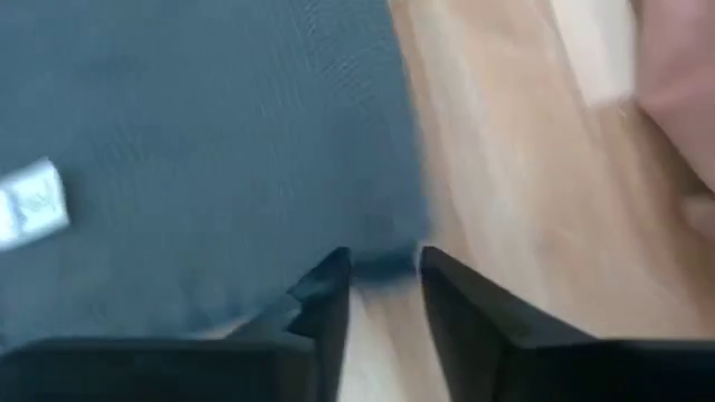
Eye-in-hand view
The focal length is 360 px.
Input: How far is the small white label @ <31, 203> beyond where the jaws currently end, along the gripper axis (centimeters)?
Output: The small white label @ <31, 203> is 5.0 cm ahead.
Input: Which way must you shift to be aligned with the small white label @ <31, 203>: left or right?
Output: Left, no doubt.
